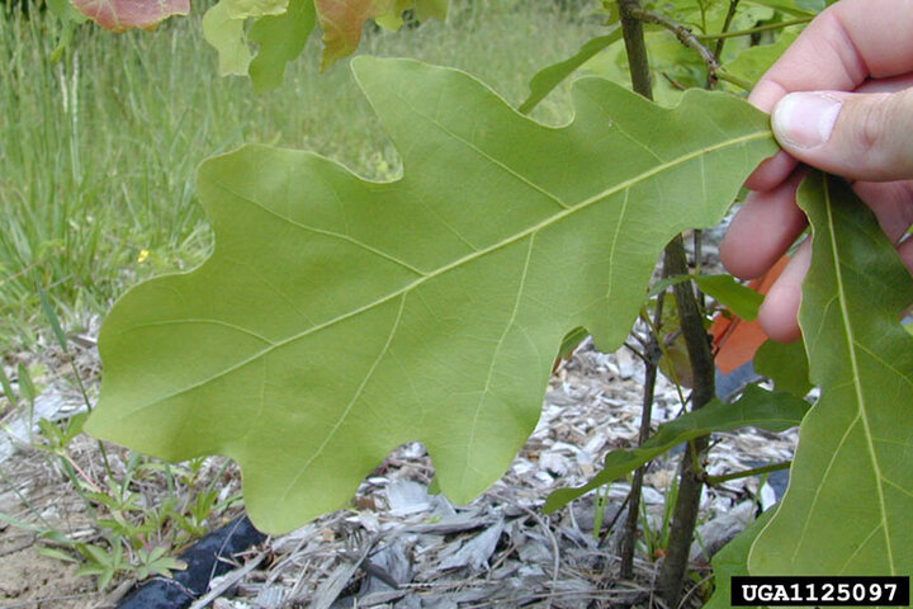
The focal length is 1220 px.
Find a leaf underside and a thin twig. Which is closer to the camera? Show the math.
Leaf underside: pixel (412, 286), depth: about 30.4 cm
Thin twig: pixel (679, 34), depth: about 34.7 cm
Depths: 30.4 < 34.7
Answer: leaf underside
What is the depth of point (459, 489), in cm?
30.1
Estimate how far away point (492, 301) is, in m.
0.309
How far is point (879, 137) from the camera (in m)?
0.358
